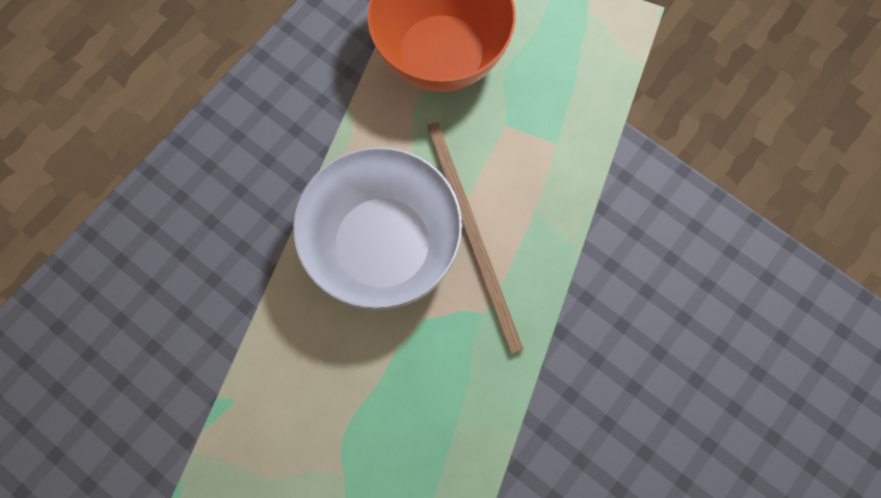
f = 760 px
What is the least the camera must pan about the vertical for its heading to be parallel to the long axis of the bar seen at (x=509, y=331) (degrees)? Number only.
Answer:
19
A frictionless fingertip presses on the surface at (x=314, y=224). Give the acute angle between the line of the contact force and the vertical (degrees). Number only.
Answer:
56
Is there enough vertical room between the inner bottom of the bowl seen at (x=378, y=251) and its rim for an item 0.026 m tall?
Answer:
Yes.
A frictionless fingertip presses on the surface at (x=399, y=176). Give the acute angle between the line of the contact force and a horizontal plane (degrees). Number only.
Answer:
36
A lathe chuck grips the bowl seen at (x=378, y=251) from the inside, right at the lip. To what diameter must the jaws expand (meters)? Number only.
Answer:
0.129
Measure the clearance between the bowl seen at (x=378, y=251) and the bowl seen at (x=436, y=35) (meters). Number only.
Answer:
0.061
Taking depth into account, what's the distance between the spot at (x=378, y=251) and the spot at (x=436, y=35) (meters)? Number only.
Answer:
0.210
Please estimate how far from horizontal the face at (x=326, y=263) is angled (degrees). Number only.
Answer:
44
